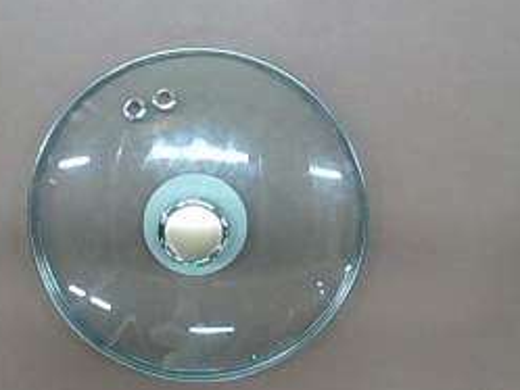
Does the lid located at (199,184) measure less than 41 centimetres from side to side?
Yes.
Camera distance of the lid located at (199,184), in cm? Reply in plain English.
The depth is 54.7 centimetres.
